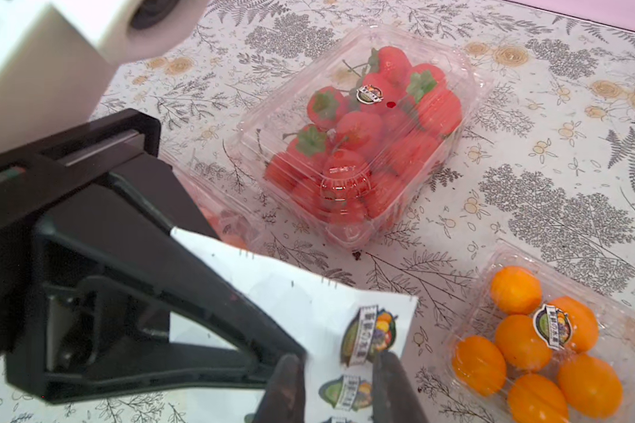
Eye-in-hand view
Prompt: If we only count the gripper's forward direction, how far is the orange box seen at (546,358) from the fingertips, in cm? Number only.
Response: 10

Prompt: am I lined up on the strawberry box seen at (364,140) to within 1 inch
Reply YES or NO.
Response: NO.

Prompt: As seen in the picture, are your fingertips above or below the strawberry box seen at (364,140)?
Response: Below.

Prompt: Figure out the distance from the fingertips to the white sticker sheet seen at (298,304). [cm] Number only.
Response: 2

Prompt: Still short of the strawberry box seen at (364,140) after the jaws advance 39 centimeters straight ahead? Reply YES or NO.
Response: NO.

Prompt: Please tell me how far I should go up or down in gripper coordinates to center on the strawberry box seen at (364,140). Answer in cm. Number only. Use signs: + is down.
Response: 5

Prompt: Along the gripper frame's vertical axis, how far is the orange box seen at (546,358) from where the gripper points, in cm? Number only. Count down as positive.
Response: 12

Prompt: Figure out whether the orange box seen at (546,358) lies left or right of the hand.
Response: right

